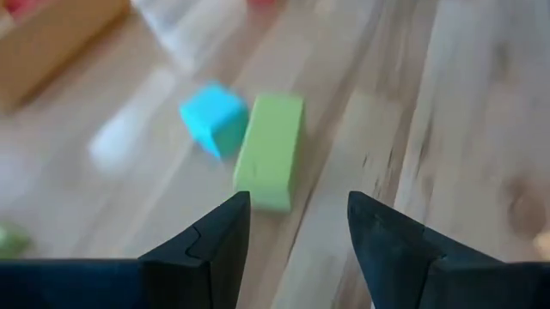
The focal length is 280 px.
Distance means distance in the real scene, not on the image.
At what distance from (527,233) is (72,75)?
34.3 cm

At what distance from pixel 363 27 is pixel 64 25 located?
252 mm

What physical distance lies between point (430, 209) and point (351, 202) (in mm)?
81

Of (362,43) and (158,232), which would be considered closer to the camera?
(158,232)

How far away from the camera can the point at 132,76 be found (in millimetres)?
233

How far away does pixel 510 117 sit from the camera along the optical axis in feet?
0.595

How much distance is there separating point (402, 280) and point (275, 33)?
0.228 metres

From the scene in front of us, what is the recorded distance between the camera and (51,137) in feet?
0.674

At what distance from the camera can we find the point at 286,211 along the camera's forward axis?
6.34 inches

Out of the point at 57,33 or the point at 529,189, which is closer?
the point at 529,189

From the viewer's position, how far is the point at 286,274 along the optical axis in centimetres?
14.4

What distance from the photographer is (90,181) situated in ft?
0.601

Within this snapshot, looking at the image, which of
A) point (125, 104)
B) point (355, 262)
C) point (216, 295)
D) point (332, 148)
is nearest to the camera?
point (216, 295)

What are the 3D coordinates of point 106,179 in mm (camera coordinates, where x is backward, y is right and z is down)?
(-183, -113, 15)

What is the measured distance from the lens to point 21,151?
20.1 centimetres

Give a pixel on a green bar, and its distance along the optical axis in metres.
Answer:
[271, 163], 0.143 metres

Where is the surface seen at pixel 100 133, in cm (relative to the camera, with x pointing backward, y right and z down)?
(-20.4, -13.0, -1.7)

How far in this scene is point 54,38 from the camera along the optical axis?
224 mm
